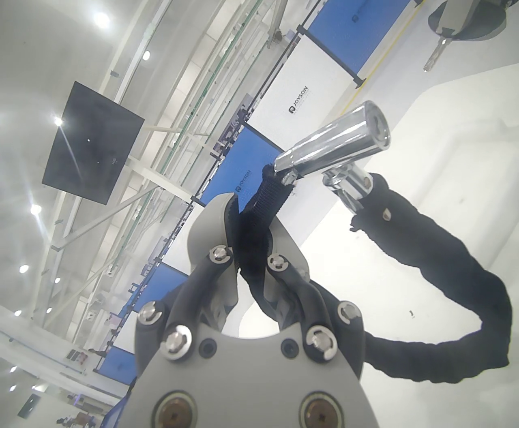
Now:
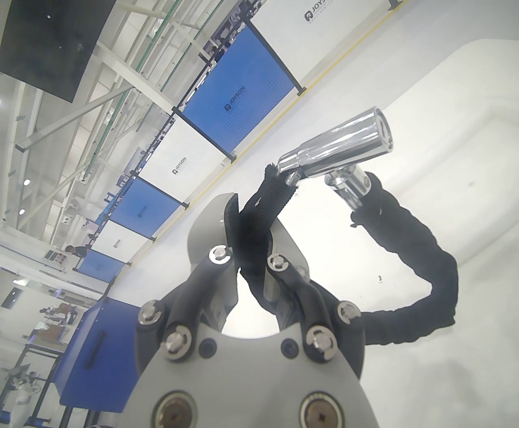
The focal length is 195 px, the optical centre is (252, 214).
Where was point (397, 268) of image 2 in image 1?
[425, 294]
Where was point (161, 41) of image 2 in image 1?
[179, 149]
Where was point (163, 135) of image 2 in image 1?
[183, 222]
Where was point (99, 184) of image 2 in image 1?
[125, 276]
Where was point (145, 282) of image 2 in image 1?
hidden
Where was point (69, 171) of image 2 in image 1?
[98, 266]
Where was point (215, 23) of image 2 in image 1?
[220, 129]
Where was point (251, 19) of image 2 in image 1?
[248, 121]
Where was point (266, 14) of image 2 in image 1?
[258, 115]
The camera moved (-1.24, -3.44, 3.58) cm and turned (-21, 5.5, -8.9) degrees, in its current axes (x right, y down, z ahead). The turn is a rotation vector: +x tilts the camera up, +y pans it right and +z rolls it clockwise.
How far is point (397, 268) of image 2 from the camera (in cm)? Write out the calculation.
Same point in image 1: (425, 294)
Lens distortion: too large to triangulate
Depth ≈ 29.9 cm
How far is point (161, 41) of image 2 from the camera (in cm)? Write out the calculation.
Same point in image 1: (179, 149)
Lens distortion: too large to triangulate
Depth ≈ 353.8 cm
